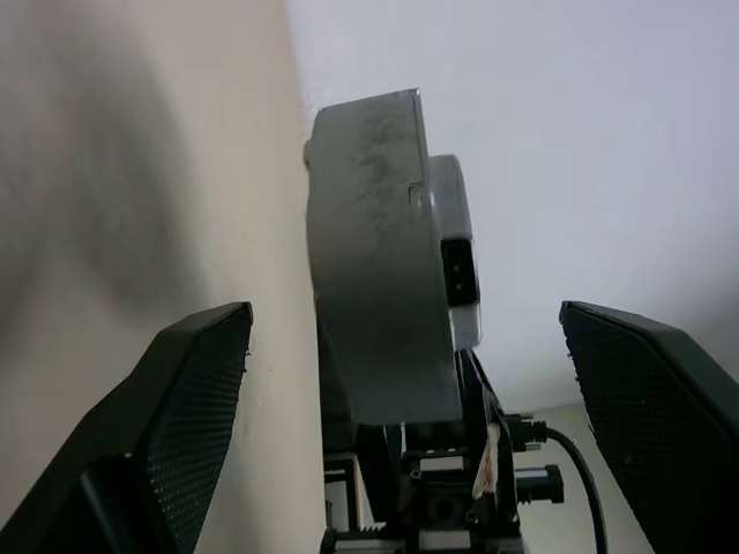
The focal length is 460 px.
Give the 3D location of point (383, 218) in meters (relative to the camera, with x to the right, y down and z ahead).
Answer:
(0.003, -0.012, 0.092)

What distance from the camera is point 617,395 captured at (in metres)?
0.08

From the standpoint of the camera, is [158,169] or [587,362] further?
[158,169]

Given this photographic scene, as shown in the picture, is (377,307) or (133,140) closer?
(377,307)

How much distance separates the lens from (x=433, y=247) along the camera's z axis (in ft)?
0.30

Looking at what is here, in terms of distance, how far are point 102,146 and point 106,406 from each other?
0.380 ft

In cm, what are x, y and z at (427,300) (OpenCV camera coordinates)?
(1.2, 0.4, 9.2)

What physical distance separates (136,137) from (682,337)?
0.18 meters

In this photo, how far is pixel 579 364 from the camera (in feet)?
0.32

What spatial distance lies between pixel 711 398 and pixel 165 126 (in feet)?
0.69

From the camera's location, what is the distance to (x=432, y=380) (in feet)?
0.33

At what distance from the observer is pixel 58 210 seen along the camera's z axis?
12.3 centimetres

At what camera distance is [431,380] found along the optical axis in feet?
0.33

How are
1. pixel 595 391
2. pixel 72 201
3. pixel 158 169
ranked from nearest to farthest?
pixel 595 391 < pixel 72 201 < pixel 158 169

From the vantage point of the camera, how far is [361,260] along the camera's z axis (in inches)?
3.61

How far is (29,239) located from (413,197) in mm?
95

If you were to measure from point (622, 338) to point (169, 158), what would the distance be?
7.51 inches

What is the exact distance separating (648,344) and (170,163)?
0.640ft

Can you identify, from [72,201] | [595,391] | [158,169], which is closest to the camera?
[595,391]

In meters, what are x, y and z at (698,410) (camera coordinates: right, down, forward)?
(0.045, 0.018, 0.062)

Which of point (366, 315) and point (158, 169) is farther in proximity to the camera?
point (158, 169)

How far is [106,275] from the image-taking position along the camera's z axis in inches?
5.63

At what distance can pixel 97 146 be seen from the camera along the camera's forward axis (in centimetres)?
14.5
